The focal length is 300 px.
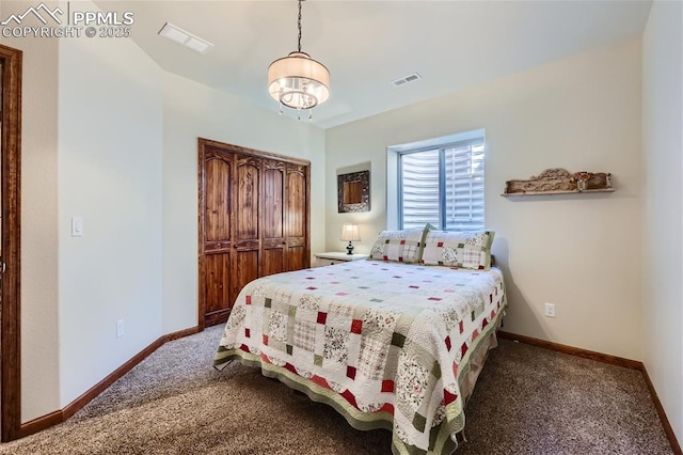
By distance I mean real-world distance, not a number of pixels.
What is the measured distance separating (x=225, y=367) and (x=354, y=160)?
305 cm

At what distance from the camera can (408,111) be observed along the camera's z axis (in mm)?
3779

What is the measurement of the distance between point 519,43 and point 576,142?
98 centimetres

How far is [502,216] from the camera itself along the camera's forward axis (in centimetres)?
303

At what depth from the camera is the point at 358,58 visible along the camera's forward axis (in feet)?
8.79

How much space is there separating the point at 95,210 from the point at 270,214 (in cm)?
206

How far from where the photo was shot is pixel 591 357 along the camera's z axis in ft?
8.33

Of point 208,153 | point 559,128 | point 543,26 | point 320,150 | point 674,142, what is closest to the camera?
point 674,142

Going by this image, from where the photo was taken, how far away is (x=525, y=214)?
9.46 ft

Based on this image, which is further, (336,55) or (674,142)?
(336,55)

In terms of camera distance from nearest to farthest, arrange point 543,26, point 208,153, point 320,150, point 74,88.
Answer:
point 74,88 → point 543,26 → point 208,153 → point 320,150

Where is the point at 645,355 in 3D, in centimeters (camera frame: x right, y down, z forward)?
(226, 95, 225)

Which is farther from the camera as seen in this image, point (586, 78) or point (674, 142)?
point (586, 78)

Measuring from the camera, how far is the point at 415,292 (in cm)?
193

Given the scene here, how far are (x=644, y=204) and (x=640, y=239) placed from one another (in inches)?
11.0

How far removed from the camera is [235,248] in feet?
11.8

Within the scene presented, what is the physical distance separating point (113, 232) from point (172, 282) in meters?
0.90

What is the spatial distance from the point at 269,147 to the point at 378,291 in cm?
272

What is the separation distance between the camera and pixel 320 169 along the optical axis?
4.67 m

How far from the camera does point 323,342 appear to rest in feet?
5.54

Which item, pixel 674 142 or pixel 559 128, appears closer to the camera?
pixel 674 142

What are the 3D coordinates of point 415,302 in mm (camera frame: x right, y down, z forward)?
(411, 416, 1678)

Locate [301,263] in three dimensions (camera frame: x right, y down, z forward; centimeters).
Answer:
(-59, 52, 444)
